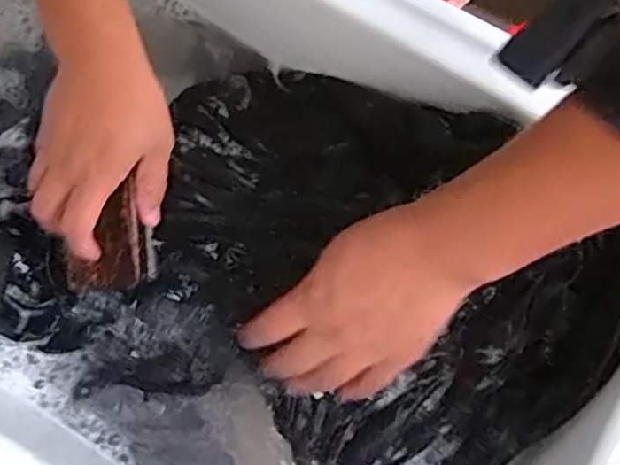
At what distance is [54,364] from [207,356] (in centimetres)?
12.3

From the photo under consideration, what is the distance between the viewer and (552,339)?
48.3 cm

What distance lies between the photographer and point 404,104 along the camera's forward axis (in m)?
0.533

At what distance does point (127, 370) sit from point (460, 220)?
29.7 cm

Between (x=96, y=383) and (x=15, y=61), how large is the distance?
0.943 ft

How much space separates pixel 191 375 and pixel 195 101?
230 mm

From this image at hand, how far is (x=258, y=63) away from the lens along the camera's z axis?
0.581 metres

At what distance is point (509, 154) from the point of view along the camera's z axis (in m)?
0.364

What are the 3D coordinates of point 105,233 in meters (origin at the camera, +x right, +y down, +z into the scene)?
(-0.155, 0.001, 0.501)

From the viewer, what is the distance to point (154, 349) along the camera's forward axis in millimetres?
525

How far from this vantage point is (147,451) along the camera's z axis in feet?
1.693

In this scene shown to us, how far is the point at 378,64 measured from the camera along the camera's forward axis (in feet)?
1.784

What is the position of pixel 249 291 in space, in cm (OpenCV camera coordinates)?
(-4.8, 4.6, 52.4)

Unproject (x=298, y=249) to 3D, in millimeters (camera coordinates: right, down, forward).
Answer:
(-9, 13, 525)

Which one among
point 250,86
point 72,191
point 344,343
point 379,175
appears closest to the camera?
point 344,343

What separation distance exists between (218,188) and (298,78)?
0.388 feet

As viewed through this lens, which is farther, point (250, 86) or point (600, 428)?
point (250, 86)

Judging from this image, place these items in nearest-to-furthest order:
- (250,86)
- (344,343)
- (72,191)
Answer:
(344,343), (72,191), (250,86)

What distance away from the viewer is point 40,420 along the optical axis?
509 mm

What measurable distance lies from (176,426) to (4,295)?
0.168 metres

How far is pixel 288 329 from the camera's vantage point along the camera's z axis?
433 millimetres

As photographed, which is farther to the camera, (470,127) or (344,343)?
(470,127)
